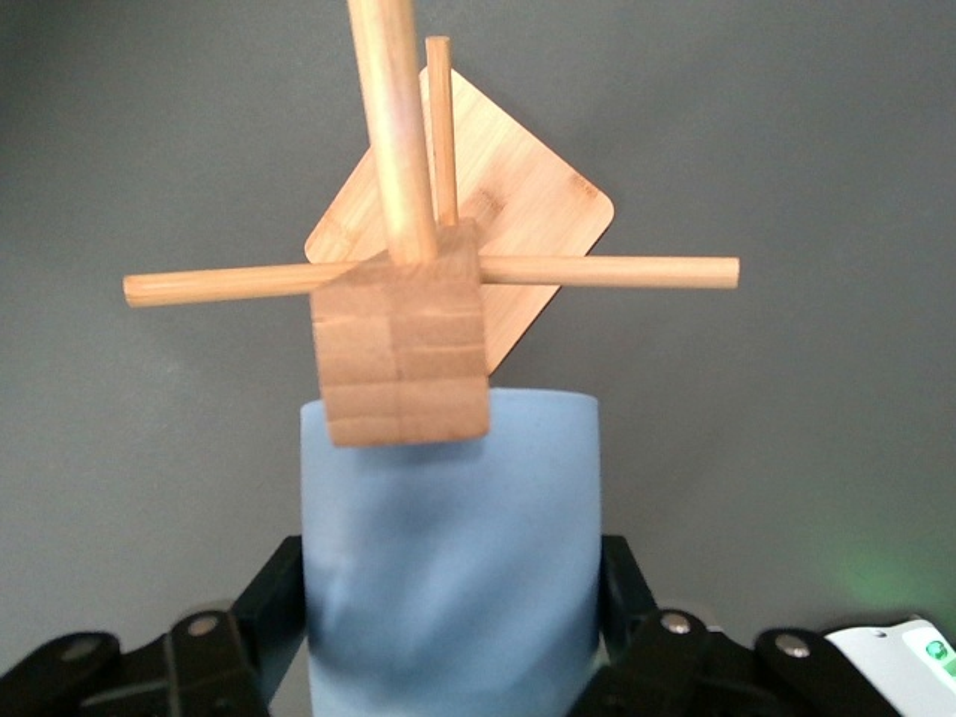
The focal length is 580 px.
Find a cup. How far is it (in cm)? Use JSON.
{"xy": [453, 553], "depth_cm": 10.8}
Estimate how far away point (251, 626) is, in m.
0.117
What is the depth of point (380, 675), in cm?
11.2
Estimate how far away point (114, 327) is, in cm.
42.5
